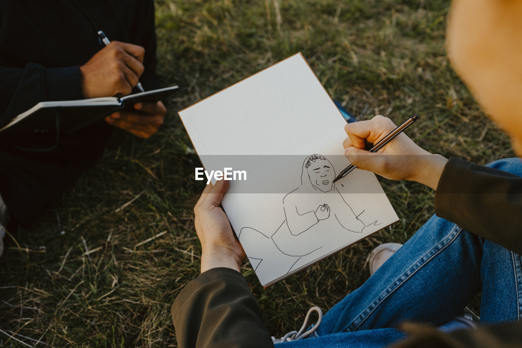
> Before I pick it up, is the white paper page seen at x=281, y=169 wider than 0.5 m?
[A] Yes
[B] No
[B] No
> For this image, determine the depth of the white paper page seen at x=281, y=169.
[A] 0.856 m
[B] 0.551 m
[B] 0.551 m
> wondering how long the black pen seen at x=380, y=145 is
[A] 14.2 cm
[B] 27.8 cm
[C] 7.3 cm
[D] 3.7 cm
[A] 14.2 cm
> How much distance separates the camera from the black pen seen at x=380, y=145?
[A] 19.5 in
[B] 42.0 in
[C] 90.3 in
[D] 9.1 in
[A] 19.5 in
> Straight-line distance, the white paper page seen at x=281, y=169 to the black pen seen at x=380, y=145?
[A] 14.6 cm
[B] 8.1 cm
[A] 14.6 cm
